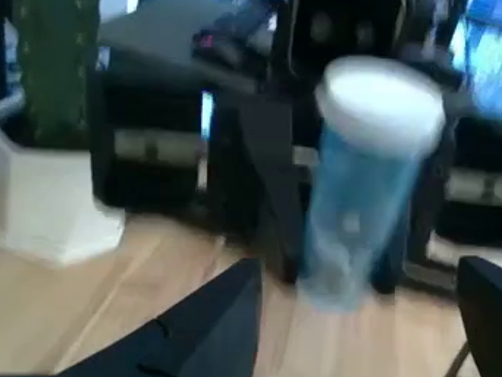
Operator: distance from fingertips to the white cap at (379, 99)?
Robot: Approximately 39 mm.
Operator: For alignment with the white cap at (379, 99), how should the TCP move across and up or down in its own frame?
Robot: 2 mm to the right, 39 mm up.
